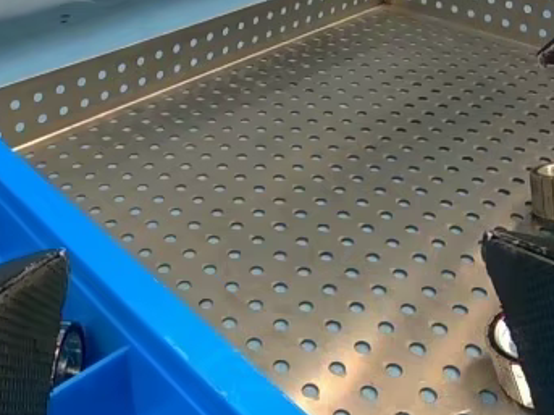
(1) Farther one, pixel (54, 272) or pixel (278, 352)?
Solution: pixel (278, 352)
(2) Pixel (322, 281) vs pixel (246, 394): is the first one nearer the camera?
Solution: No.
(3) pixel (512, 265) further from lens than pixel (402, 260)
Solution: No.
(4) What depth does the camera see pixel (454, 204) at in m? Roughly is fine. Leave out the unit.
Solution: 0.35
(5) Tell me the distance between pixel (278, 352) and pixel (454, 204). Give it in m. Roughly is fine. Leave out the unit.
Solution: 0.14
